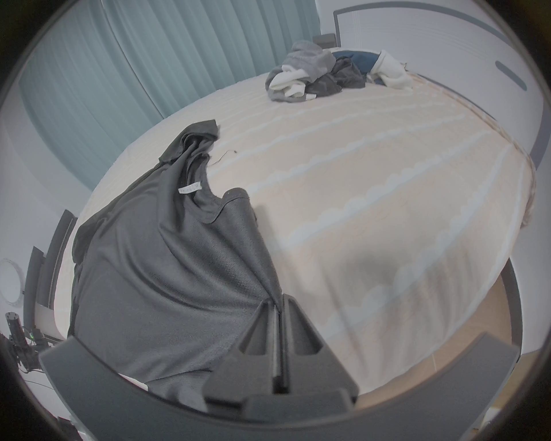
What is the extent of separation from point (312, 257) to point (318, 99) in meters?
0.368

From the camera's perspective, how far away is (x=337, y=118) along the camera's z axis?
0.219m

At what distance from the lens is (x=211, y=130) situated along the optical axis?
0.262 meters

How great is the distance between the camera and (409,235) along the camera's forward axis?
10.2cm

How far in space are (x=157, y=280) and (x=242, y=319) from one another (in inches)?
3.87

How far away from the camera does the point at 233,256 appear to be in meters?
0.114

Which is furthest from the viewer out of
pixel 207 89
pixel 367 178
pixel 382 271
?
pixel 207 89

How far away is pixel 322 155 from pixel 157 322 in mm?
259

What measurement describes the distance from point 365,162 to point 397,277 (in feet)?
0.425

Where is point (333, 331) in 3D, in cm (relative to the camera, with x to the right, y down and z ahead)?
(4.0, 7.7, 8.5)

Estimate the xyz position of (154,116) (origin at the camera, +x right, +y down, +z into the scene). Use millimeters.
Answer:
(-1179, -1020, 1009)

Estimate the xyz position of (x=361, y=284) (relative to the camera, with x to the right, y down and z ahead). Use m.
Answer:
(0.064, 0.047, 0.097)

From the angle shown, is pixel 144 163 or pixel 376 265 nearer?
pixel 376 265

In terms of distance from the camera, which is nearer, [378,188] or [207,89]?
[378,188]

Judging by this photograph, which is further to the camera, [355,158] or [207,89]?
[207,89]

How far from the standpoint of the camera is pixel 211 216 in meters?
0.141

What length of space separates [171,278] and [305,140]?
238mm

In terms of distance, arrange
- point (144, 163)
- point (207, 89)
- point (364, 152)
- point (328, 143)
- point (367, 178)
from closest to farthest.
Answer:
1. point (367, 178)
2. point (364, 152)
3. point (328, 143)
4. point (144, 163)
5. point (207, 89)

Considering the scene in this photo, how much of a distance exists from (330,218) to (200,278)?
0.125 meters

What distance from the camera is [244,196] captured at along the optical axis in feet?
0.376

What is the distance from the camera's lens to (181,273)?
0.121m

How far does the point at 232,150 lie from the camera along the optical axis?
0.228 m

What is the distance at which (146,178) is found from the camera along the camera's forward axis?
0.878ft
